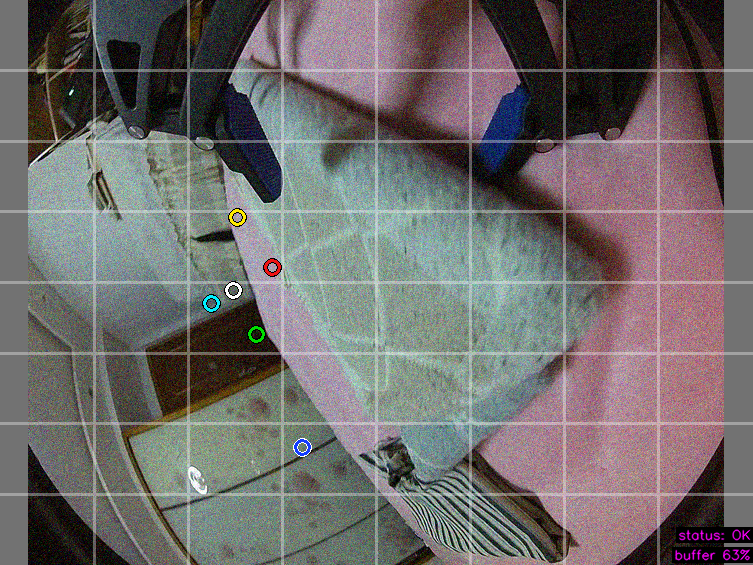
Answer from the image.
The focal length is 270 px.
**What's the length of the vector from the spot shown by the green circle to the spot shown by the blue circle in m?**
around 1.50 m

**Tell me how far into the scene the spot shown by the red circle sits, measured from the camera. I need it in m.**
around 0.53 m

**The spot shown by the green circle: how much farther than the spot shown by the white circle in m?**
around 0.94 m

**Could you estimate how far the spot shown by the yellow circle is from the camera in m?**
around 0.69 m

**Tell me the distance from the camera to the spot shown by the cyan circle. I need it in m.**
around 2.65 m

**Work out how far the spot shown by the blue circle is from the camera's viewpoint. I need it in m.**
around 1.68 m

